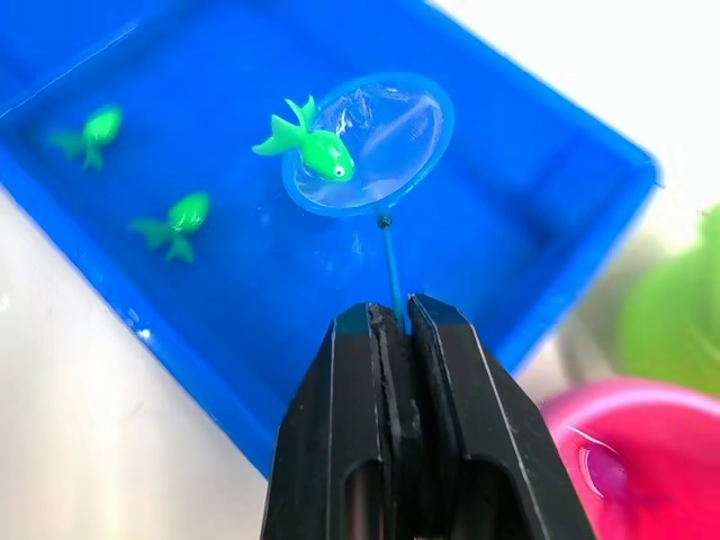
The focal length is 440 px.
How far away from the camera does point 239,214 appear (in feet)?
0.74

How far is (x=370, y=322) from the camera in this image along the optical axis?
7.9 centimetres

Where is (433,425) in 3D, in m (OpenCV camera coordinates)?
(0.011, 0.023, 0.063)

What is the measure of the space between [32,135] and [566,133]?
26.9cm

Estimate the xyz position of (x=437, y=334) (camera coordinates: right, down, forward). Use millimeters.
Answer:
(12, 11, 71)

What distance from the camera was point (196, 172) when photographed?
23.3 centimetres

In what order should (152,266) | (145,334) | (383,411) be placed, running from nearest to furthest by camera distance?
(383,411)
(145,334)
(152,266)

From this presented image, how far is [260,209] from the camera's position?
0.748ft

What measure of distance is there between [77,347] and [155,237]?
65 mm

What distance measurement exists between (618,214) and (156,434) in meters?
0.22

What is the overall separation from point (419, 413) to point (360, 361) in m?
0.01

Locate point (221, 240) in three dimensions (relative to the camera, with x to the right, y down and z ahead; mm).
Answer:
(-70, -14, 222)

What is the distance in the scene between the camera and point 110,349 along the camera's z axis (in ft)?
0.69

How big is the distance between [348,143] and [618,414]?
5.78 inches

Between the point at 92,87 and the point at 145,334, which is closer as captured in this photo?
the point at 145,334

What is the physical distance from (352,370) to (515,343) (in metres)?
0.11

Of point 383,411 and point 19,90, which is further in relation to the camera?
point 19,90

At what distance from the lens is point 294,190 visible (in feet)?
0.60

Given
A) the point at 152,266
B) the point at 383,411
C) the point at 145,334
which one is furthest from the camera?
the point at 152,266

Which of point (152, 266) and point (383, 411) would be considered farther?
point (152, 266)

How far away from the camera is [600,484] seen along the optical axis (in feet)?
0.61

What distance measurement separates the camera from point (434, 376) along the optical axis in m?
0.07

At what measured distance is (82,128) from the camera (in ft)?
0.77
